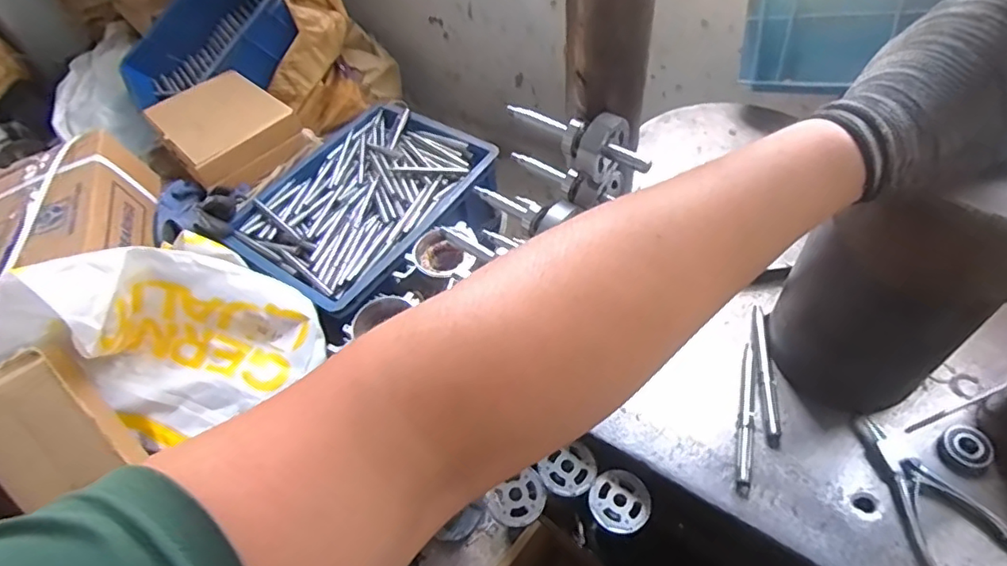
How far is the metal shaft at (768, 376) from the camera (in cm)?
52.9
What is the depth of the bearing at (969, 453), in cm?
47.3
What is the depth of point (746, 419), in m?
0.494
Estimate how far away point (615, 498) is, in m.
0.507
